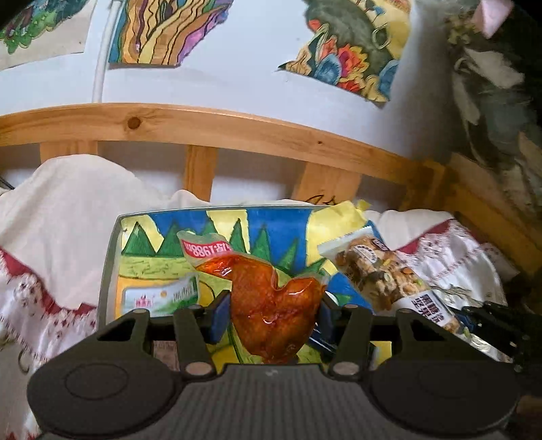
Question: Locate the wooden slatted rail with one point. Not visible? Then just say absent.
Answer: (203, 129)

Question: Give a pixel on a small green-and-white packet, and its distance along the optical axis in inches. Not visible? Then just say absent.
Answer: (159, 294), 9.8 inches

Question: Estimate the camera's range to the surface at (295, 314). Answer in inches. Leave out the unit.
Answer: 5.0

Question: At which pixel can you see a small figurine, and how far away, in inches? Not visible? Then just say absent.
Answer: absent

